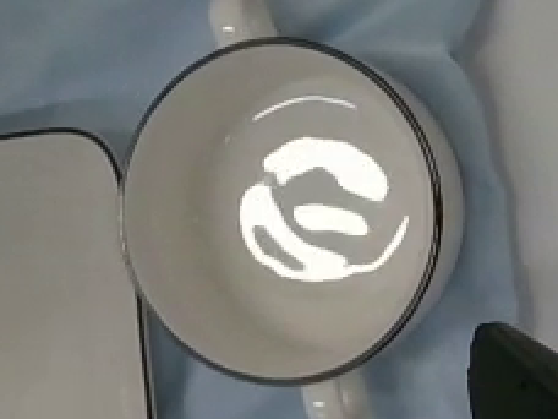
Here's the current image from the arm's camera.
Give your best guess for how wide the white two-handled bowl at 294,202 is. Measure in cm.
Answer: 10.9cm.
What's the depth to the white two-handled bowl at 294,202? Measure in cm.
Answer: 33.5cm.
